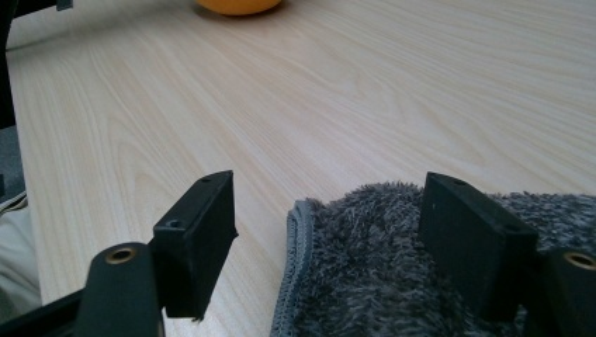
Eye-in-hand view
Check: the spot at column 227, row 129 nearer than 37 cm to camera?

yes

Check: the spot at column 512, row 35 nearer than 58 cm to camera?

yes

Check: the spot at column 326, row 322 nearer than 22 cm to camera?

yes

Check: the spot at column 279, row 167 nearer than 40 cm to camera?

yes

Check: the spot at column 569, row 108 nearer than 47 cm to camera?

yes

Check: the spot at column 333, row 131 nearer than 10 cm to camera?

no

